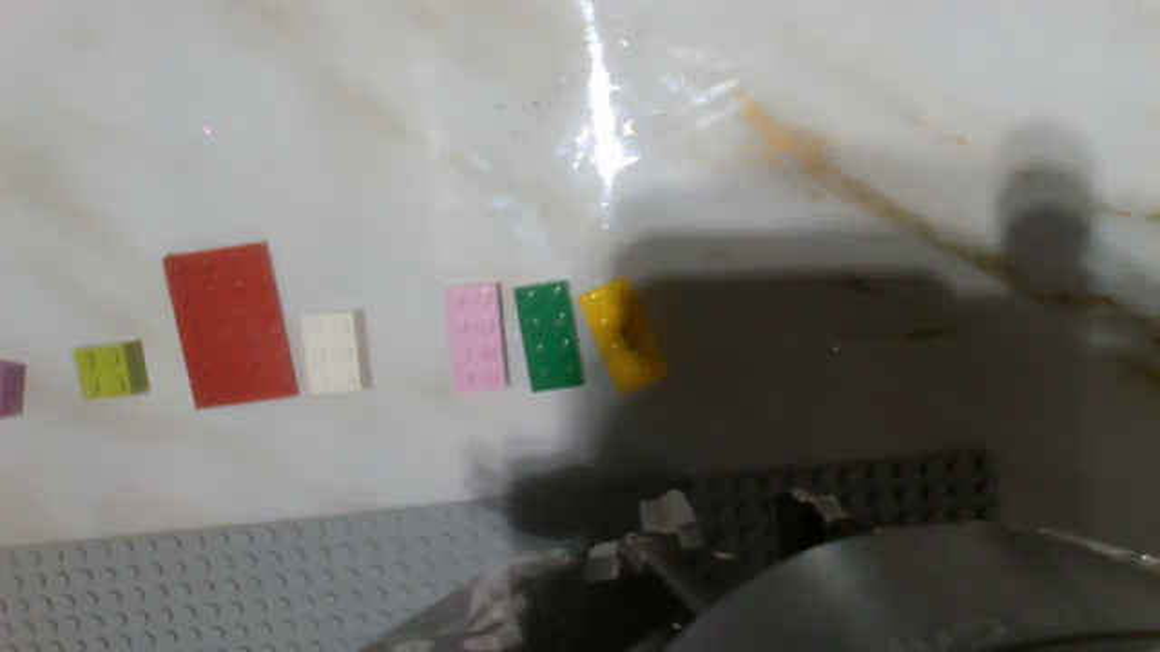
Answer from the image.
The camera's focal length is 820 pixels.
| the orange-yellow block longest visible dimension | 3.3 centimeters. |
| object width the pink brick located at column 468, row 299 | 1.6 centimeters. |
| width of the orange-yellow block in scene | 1.5 centimeters. |
| the pink brick located at column 468, row 299 depth from viewpoint | 24.4 centimeters. |
| the pink brick located at column 468, row 299 longest dimension | 3.2 centimeters. |
| the orange-yellow block distance from lens | 24.3 centimeters. |
